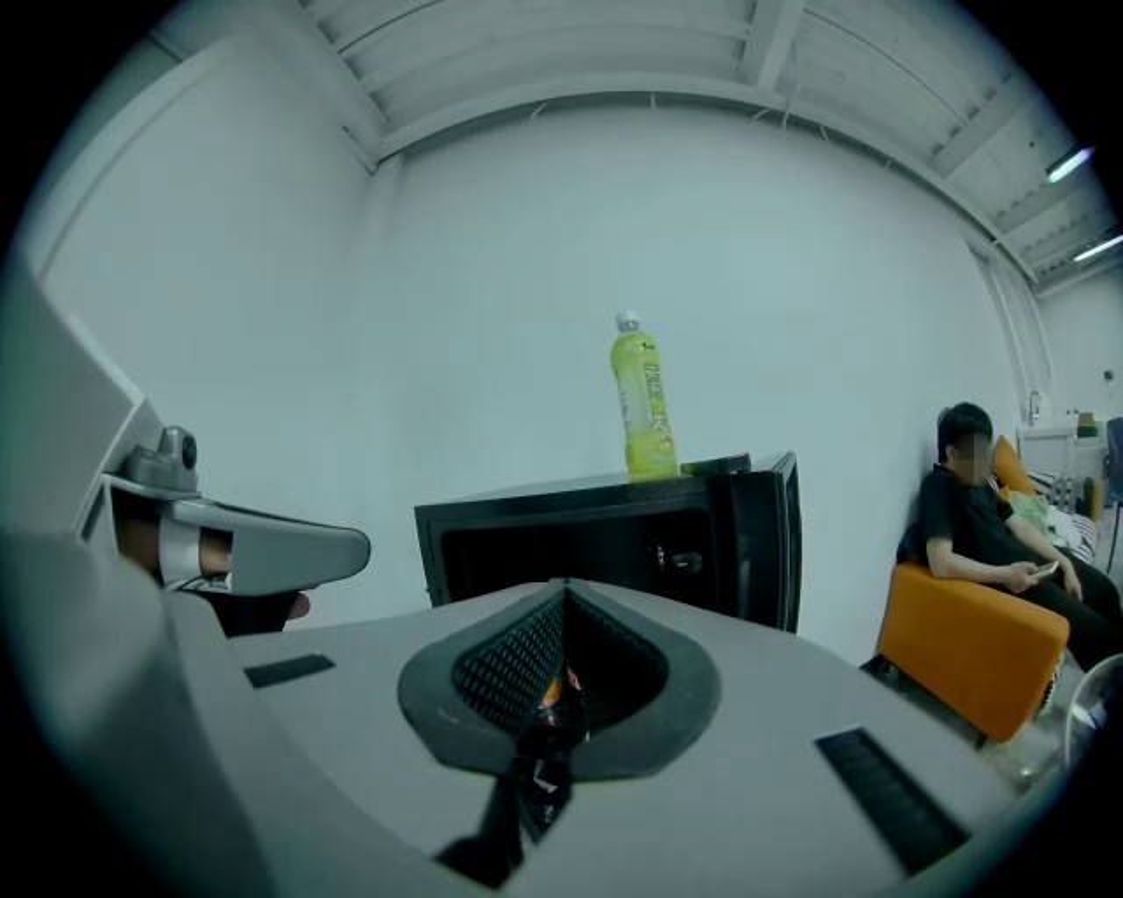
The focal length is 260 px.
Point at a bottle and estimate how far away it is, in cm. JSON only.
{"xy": [643, 400], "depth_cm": 30.0}
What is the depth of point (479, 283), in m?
0.718
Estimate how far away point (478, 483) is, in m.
0.693
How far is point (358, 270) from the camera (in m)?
0.784
